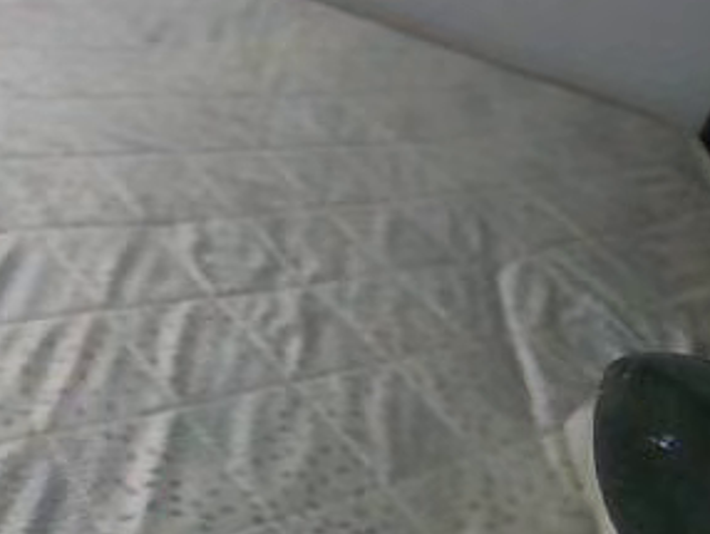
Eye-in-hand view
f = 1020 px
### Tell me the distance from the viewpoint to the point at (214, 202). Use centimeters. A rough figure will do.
84 cm.

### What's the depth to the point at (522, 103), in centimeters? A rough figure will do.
128 cm.

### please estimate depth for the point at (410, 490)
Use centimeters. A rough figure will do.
65 cm.

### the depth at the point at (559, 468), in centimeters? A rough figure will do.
73 cm.

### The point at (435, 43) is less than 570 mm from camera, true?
Nope.

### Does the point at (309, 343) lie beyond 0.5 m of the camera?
Yep.

